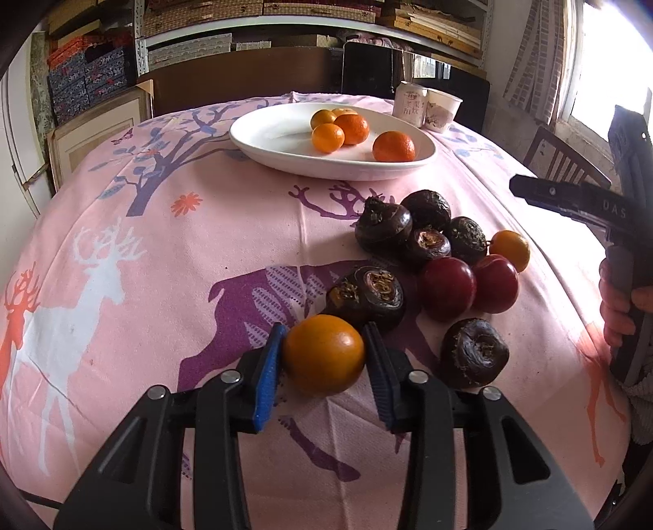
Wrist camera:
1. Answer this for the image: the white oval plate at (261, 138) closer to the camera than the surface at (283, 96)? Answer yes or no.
Yes
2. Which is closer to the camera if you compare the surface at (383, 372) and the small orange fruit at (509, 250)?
Looking at the surface at (383, 372) and the small orange fruit at (509, 250), the camera sits closer to the surface at (383, 372).
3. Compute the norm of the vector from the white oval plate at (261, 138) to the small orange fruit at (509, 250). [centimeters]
The 3D distance between the white oval plate at (261, 138) and the small orange fruit at (509, 250) comes to 30.4 centimeters.
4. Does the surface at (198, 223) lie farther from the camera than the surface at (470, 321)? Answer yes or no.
Yes
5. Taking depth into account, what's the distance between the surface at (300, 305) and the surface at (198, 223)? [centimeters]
A string stretched from the surface at (300, 305) to the surface at (198, 223) would measure 11.4 centimeters.
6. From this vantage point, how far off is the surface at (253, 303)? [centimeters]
From where the picture was taken, the surface at (253, 303) is about 14.7 centimeters away.
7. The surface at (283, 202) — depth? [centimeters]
The distance from the camera to the surface at (283, 202) is 21.1 centimeters.
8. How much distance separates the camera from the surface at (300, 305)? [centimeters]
The scene depth at the surface at (300, 305) is 14.9 centimeters.
